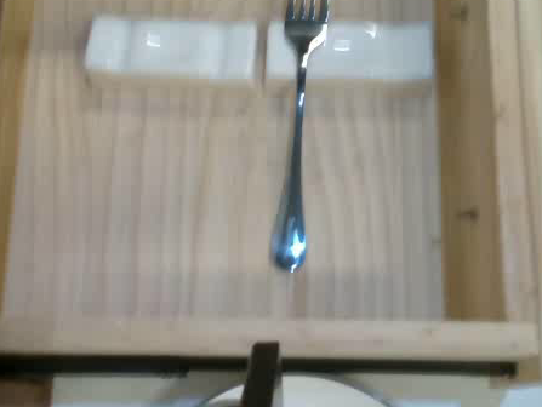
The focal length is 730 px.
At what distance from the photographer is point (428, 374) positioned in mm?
427

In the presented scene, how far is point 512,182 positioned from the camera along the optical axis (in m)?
0.372

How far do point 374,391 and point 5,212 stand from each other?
0.251 meters

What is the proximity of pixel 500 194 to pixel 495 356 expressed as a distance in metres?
0.082

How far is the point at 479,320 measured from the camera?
1.285 feet

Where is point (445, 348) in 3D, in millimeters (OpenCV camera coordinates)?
(84, 70, 350)

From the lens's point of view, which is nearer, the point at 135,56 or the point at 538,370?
the point at 538,370

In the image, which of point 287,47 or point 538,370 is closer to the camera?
point 538,370

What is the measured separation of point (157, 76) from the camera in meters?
0.480

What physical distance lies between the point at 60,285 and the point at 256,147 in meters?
0.149

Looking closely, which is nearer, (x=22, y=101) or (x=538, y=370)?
(x=538, y=370)

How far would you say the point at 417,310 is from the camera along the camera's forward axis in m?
0.437

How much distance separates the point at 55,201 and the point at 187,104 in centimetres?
10.4

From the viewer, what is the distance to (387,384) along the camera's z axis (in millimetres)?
430

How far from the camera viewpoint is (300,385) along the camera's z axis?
40.9 cm

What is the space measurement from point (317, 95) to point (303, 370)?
0.589ft

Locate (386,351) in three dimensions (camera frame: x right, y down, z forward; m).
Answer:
(0.056, 0.072, 0.352)

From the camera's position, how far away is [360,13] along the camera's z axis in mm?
496

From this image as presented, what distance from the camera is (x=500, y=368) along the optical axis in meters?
0.383

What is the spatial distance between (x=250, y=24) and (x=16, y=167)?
0.577ft

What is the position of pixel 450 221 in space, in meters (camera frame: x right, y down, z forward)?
(0.110, 0.011, 0.444)
